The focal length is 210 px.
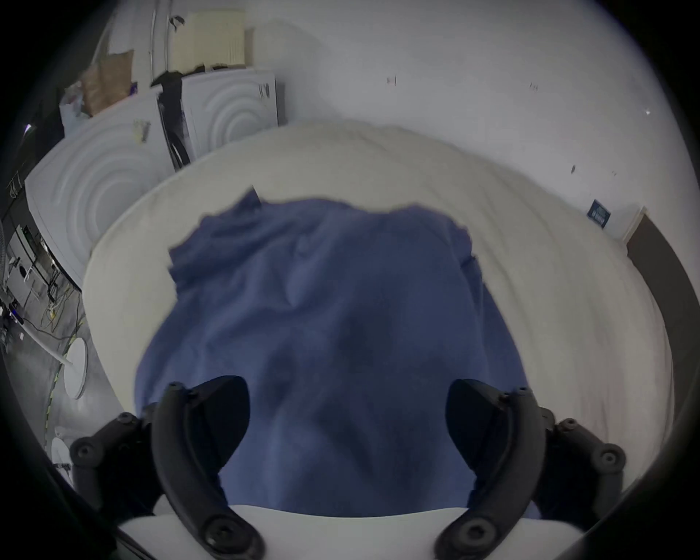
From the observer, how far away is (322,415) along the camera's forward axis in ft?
0.384

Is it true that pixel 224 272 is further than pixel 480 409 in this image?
Yes

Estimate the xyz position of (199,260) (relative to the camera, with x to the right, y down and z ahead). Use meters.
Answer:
(-0.155, -0.022, 0.177)

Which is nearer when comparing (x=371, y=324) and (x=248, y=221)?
(x=371, y=324)

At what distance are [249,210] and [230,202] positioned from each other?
2.62 inches

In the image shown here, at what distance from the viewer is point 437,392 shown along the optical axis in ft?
0.430

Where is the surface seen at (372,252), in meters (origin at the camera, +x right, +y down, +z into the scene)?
(0.018, -0.025, 0.173)

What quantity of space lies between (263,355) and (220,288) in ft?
0.280

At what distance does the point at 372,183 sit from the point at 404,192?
0.057 meters

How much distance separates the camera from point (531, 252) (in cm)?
25.4

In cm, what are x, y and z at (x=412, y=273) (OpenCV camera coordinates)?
(5.2, -0.7, 16.8)

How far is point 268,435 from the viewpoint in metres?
0.107

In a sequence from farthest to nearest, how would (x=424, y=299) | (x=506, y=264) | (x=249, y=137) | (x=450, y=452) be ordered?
(x=249, y=137), (x=506, y=264), (x=424, y=299), (x=450, y=452)

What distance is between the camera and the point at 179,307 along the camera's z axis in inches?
6.21

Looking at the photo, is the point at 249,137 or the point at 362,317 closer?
the point at 362,317

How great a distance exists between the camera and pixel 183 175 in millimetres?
387

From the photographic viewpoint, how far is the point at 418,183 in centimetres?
34.6

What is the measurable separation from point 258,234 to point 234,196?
15.5 cm

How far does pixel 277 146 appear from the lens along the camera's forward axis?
0.472m

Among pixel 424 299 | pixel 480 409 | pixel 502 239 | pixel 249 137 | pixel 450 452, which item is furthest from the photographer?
pixel 249 137

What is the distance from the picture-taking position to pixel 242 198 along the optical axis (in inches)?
10.56

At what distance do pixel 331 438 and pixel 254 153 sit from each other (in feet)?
1.964

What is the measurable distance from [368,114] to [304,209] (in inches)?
37.42
